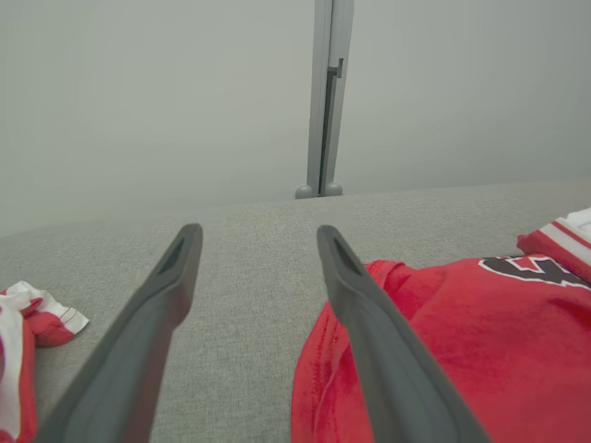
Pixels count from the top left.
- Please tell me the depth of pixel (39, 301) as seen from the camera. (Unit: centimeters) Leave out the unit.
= 21.5
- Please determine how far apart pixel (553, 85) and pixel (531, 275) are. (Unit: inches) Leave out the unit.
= 26.6
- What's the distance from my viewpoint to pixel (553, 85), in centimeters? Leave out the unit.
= 65.6
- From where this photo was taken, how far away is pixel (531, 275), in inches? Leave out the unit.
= 8.3
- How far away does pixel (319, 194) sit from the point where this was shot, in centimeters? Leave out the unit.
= 73.6
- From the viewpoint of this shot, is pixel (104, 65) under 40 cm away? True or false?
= false
